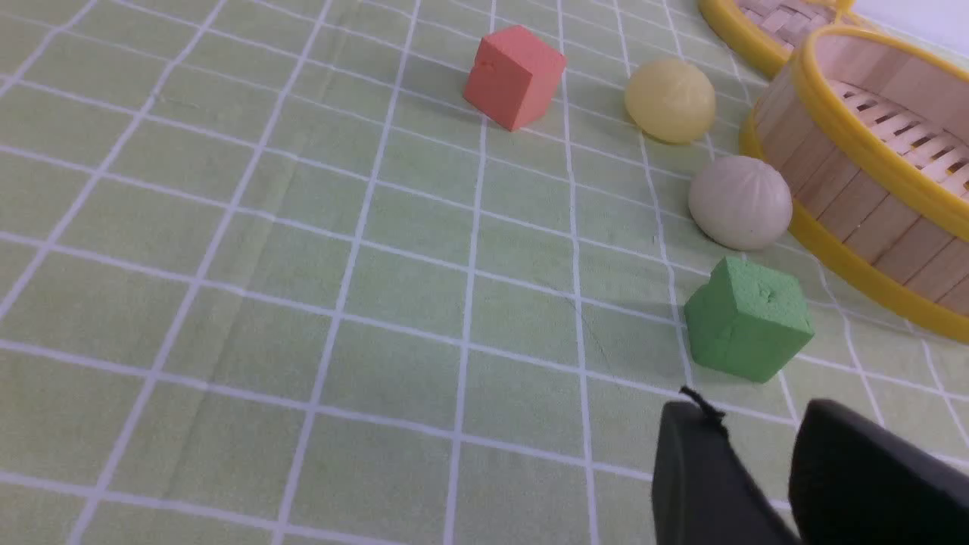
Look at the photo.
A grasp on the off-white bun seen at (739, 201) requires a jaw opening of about 2.0 in.
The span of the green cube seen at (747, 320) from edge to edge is 2.0 in.
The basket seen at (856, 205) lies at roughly 13.9 in from the camera.
